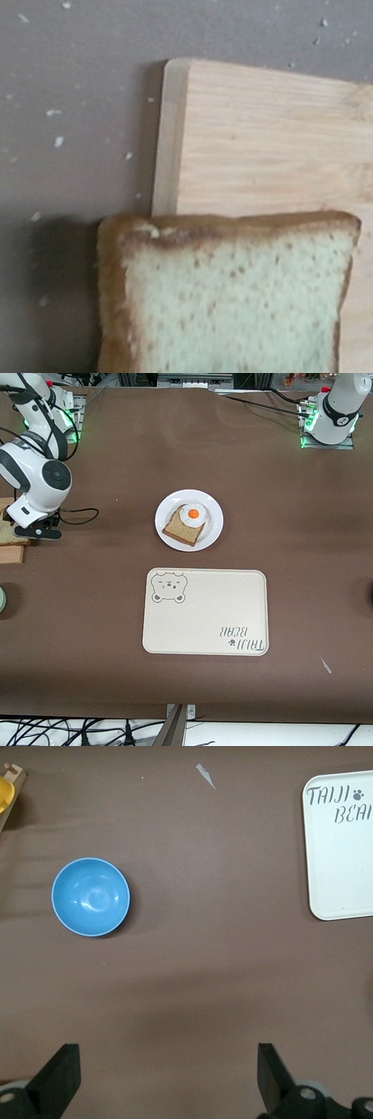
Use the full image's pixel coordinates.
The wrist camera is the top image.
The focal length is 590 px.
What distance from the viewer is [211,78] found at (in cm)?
21.8

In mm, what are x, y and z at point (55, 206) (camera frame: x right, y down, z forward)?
(-46, 7, 208)

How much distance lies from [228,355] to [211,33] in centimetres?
12.4

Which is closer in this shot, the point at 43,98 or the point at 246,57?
the point at 43,98

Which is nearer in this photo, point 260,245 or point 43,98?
point 43,98

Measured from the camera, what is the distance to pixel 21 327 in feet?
0.683

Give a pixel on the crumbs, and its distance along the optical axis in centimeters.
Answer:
(59, 142), 20.4 centimeters

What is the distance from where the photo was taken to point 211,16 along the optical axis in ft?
0.760

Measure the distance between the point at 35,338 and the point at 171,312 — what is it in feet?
0.168

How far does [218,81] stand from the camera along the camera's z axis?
220 mm

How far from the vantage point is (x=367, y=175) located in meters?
0.277

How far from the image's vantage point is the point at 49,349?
0.216 m

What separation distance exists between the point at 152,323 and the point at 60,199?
5.4cm

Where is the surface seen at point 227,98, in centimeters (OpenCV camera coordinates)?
(1.5, -3.3, 22.3)

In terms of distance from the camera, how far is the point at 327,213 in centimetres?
25.2

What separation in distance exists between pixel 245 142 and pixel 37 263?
0.297ft

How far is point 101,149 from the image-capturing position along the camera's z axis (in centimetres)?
21.4

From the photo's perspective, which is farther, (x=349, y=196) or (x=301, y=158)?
(x=349, y=196)
